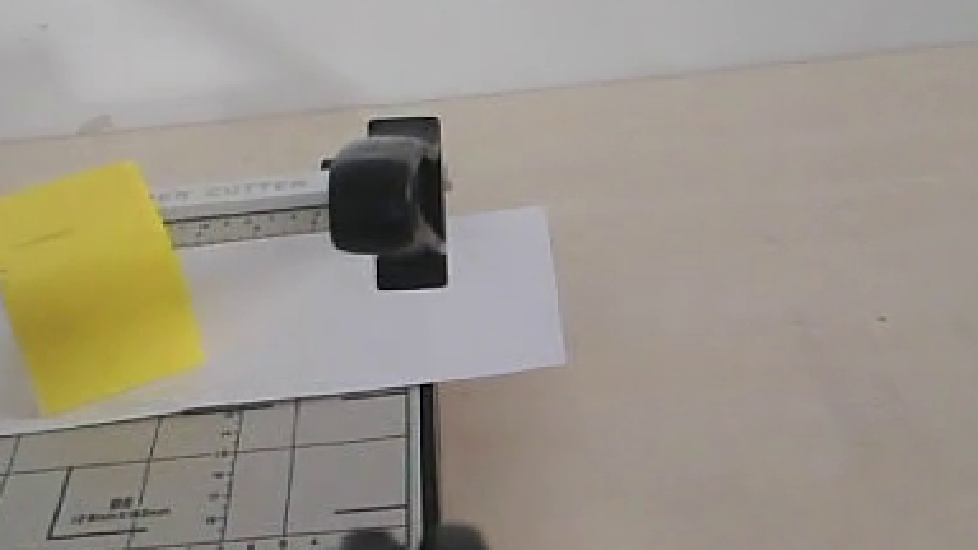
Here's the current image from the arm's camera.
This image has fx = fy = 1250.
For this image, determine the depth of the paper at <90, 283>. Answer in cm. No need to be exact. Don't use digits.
forty-four centimetres

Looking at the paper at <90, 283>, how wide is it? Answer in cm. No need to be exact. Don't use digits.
six centimetres

